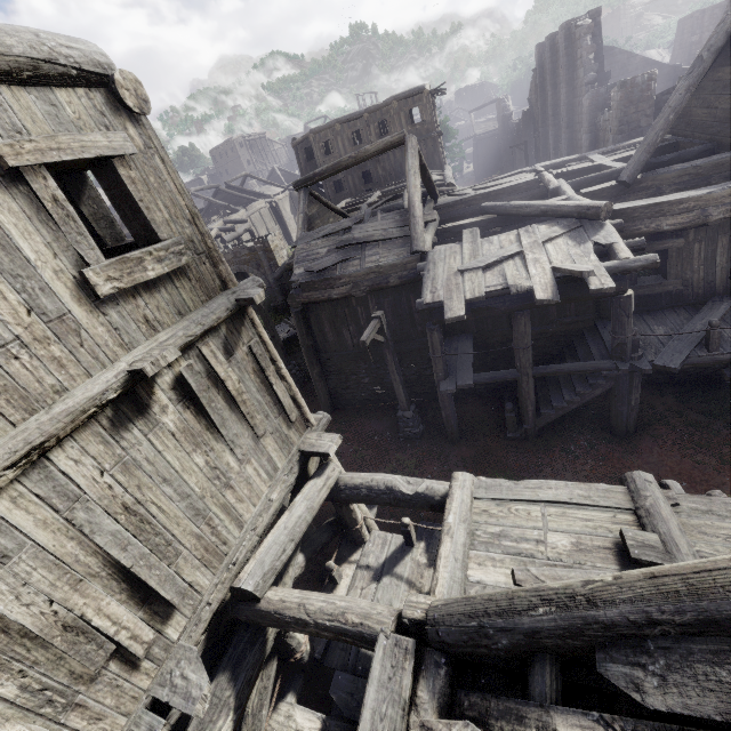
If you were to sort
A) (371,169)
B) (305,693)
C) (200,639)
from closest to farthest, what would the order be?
1. (200,639)
2. (305,693)
3. (371,169)

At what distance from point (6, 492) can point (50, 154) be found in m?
2.96

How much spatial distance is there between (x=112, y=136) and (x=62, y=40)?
0.88 m

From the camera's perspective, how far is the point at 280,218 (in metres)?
43.1

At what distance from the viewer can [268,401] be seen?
5820mm

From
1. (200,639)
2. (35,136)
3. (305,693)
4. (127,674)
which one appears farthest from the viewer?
(305,693)

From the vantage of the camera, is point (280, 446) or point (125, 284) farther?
point (280, 446)

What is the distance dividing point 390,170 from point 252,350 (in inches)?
1065

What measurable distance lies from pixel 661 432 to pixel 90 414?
42.2ft

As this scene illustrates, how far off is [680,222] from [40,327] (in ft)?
42.2

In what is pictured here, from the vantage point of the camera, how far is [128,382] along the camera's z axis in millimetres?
3760

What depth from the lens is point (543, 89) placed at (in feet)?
102

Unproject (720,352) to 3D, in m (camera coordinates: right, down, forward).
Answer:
(8.36, -0.31, 8.62)

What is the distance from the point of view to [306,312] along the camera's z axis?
527 inches

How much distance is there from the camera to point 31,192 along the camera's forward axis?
3.26 meters

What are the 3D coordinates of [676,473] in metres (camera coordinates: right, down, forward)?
(7.76, 2.69, 9.12)

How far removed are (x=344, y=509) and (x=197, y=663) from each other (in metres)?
3.42

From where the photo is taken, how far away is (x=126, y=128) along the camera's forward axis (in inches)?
161

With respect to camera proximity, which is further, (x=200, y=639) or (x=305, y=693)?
(x=305, y=693)

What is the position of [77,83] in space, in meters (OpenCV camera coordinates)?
(-2.90, -2.83, 3.67)

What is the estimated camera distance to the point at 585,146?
2170 centimetres

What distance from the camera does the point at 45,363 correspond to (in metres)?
3.25

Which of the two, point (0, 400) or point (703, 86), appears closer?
point (0, 400)
